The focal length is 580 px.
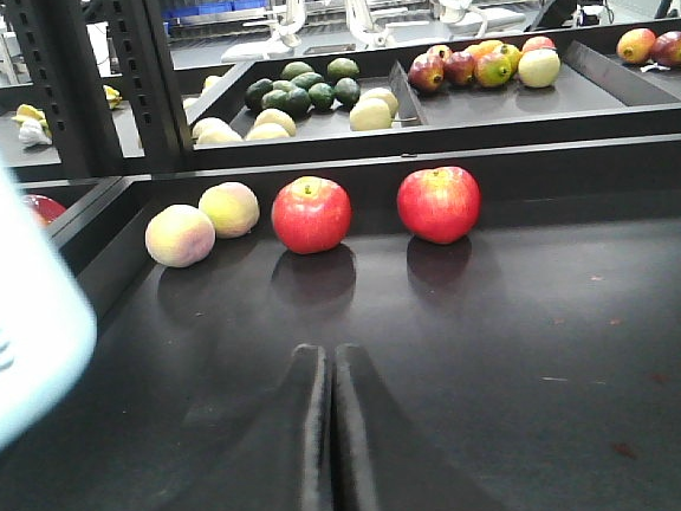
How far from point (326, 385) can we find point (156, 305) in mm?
591

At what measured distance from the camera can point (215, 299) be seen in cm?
65.8

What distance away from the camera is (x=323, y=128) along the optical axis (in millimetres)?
1184

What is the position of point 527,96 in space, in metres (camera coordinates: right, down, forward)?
(0.391, -0.333, 1.235)

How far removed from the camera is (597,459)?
414mm

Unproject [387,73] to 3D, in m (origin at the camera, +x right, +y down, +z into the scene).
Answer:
(0.121, -0.476, 1.530)

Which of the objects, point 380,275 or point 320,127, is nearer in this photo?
point 380,275

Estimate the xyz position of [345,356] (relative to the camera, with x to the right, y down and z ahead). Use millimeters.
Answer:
(1, 19, 111)

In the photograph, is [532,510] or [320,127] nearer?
[532,510]

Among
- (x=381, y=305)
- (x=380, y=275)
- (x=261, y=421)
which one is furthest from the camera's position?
(x=380, y=275)

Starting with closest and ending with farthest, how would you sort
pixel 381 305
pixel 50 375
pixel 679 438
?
pixel 50 375 < pixel 679 438 < pixel 381 305

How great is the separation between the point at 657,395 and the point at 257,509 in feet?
1.560

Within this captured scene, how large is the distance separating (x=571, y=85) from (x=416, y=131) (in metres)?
0.582

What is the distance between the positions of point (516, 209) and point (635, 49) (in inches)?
31.40

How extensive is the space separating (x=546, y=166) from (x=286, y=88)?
0.720 m

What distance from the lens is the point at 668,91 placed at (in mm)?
960

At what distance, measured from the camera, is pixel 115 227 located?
772mm

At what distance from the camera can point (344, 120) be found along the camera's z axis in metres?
1.222

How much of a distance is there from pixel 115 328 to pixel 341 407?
0.585m

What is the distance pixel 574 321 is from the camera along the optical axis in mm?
553

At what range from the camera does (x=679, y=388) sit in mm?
464

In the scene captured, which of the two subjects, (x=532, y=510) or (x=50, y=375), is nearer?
(x=50, y=375)

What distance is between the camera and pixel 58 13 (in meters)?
0.798
